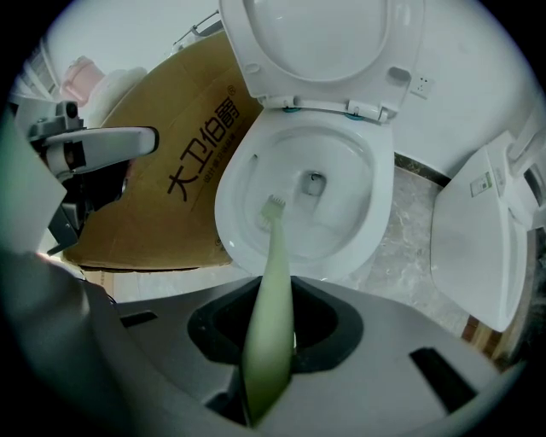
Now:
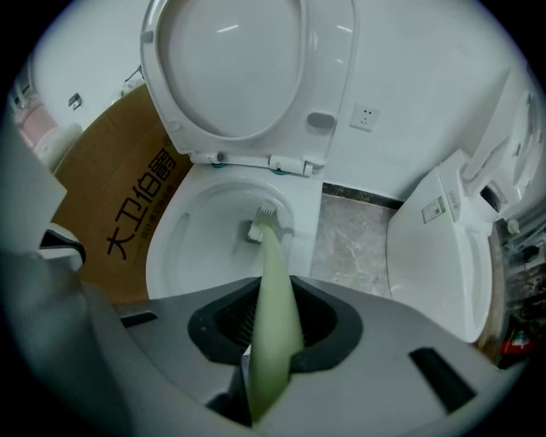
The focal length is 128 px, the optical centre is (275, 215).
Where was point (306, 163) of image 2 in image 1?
[383, 109]
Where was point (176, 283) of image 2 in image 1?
[244, 220]
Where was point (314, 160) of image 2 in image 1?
[390, 106]
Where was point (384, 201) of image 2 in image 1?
[433, 174]
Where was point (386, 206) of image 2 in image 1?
[434, 181]
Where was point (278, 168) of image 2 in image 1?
[355, 113]
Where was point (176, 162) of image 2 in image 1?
[239, 112]
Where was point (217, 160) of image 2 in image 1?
[293, 104]
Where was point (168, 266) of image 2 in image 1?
[238, 202]
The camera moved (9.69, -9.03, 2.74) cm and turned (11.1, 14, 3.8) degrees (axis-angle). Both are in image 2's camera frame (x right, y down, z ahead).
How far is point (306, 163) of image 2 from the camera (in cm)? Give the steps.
In image 1: (383, 109)
Lens distortion: too large to triangulate
Depth by eye ≈ 24.0 cm
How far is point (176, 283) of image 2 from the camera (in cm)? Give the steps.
In image 1: (244, 220)
Lens distortion: too large to triangulate
Depth by eye ≈ 24.6 cm
